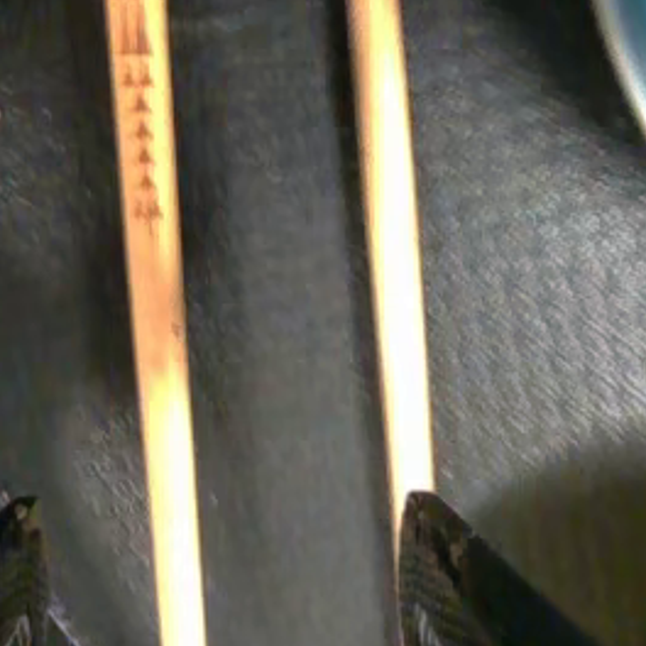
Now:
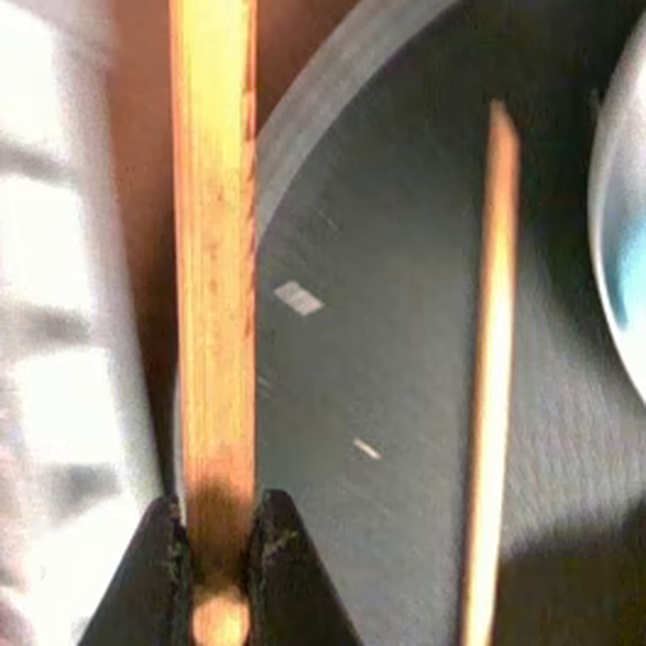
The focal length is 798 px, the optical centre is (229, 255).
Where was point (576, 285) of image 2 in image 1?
[559, 19]
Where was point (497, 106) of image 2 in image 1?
out of view
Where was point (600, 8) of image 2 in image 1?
out of view
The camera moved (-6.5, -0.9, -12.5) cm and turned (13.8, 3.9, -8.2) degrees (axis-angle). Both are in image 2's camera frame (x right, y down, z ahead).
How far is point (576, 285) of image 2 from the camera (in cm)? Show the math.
Match in image 1: (559, 19)
Lens distortion: small
Corrected for the turn = (559, 19) rotated by (-13.8, -3.9, 8.2) degrees = (502, 263)
Shift in x = 502 − 576 = -74 px
Pixels from centre = 502 − 229 = 273 px
Depth = (focal length × move right − pixels from centre × move ahead) / shift = (798 × (-6.5) − 273 × (-12.5)) / (-74) = (-5187 − (-3412.5)) / (-74) = -1774.5 / (-74) = 24.0 cm
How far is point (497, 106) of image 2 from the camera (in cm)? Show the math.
Match in image 1: out of view, so can't triangulate
Depth ≈ 23.6 cm
